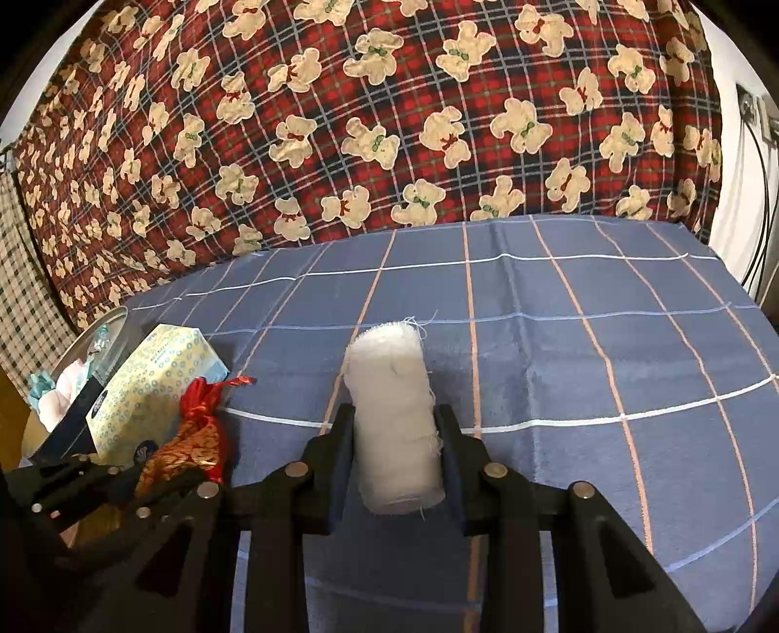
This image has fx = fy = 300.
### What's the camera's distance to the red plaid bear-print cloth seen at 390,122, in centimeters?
~29.0 centimeters.

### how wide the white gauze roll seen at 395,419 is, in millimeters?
~30 millimeters.

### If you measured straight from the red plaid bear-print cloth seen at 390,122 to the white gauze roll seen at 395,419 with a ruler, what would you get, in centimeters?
~33.9 centimeters.

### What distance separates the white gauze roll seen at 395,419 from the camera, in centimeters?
~10.3 centimeters.

